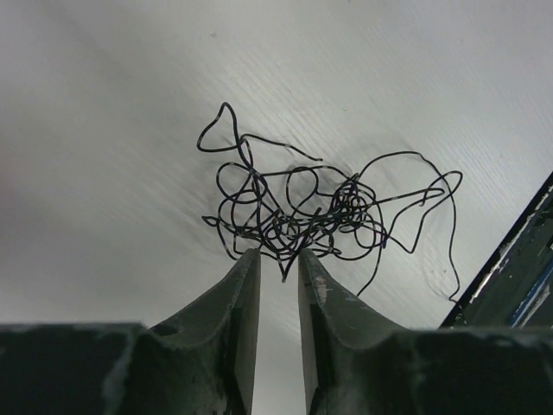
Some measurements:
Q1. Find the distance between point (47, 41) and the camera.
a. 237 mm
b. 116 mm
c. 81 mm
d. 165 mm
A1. d

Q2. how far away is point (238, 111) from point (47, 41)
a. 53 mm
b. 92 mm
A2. b

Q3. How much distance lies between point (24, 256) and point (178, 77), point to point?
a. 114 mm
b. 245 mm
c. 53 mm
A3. a

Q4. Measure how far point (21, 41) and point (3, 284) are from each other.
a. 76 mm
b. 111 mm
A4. b

